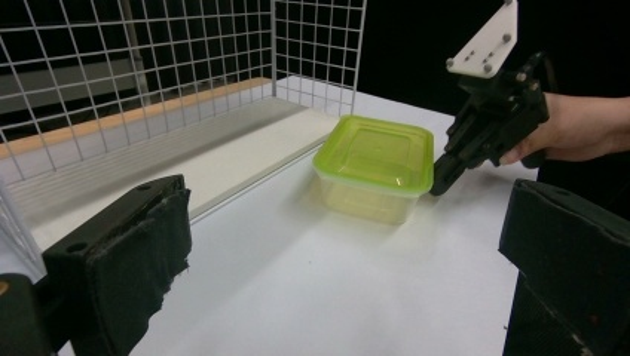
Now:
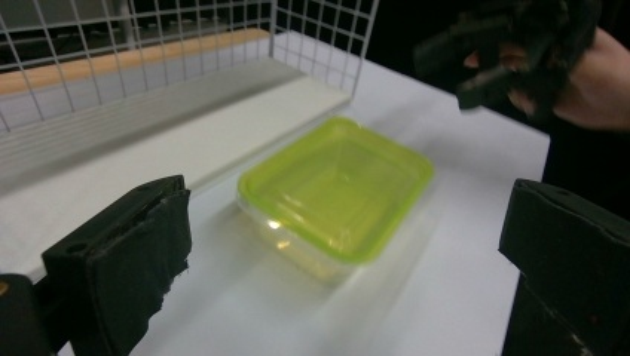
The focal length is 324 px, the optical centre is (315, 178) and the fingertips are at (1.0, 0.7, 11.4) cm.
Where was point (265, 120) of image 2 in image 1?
[273, 145]
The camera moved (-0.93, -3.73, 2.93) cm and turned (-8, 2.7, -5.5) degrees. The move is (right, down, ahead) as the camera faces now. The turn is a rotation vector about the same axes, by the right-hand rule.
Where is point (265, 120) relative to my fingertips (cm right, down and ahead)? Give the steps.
Match in image 1: (273, 145)
Lens distortion: small
Without the rotation = (273, 145) rotated by (8, -2.7, 5.5) degrees = (262, 93)
Parallax in y = 93 - 120 = -27 px
Pixels from centre = 93 - 178 = -85 px
Depth = (focal length × move down - pixels from centre × move ahead) / parallax = (324 × (-3.73) - (-85) × 2.93) / (-27) = (-1208.52 - (-249.05)) / (-27) = -959.47 / (-27) = 35.5 cm
Right of the camera = (x - centre x) × depth / focal length = (265 - 315) × 35.5 / 324 = -5.5 cm
Down from the camera = (y - centre y) × depth / focal length = (120 - 178) × 35.5 / 324 = -6.4 cm
Offset = (right, down, depth) - fingertips = (-5.5, -6.4, 35.5) - (1.0, 0.7, 11.4) = (-6.5, -7.1, 24.1) cm
If I closed now, would that point be between the fingertips? no
